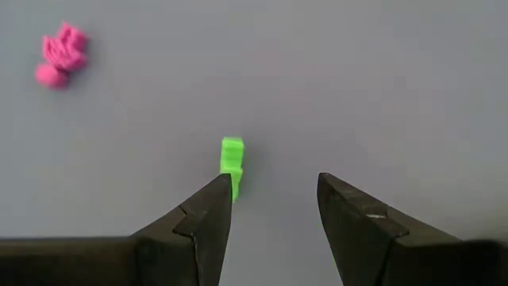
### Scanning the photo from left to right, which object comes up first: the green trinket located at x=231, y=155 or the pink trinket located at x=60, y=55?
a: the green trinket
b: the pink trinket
b: the pink trinket

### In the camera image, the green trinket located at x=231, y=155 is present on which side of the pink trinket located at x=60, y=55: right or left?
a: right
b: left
a: right

